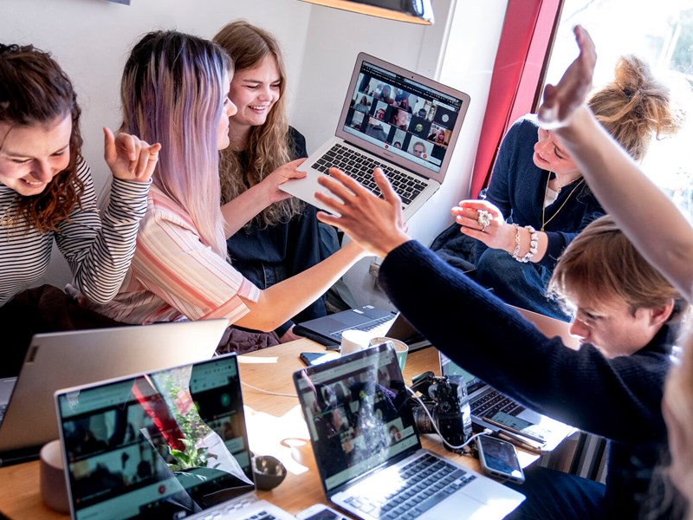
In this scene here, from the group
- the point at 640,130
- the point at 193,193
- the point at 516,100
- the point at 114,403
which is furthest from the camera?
the point at 516,100

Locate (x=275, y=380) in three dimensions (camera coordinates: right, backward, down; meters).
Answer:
(-0.17, -1.80, 0.28)

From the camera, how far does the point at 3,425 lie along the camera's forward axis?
124 cm

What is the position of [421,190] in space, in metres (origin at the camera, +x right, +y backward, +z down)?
(0.22, -2.24, -0.21)

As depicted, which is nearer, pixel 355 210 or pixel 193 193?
pixel 355 210

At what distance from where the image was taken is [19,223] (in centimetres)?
182

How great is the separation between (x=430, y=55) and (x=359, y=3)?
6.56 ft

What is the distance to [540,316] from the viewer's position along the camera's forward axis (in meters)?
2.17

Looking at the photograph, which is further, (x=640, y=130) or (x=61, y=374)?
(x=640, y=130)

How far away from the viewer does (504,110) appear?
3463mm

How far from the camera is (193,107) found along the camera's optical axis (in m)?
1.94

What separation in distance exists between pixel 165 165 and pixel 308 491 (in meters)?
0.95

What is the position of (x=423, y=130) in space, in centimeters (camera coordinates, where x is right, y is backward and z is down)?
(23, -231, -40)

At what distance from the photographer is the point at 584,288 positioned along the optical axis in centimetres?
154

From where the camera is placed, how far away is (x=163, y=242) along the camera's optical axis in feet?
5.97

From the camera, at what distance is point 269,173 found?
262 centimetres

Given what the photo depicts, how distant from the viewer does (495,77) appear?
3.48 metres

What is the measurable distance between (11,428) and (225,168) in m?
1.52

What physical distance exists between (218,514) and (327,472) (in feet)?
0.71

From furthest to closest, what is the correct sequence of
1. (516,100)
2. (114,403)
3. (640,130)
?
(516,100)
(640,130)
(114,403)

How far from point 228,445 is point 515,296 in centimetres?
154

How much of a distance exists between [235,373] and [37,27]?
1713mm

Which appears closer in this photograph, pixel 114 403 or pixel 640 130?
pixel 114 403
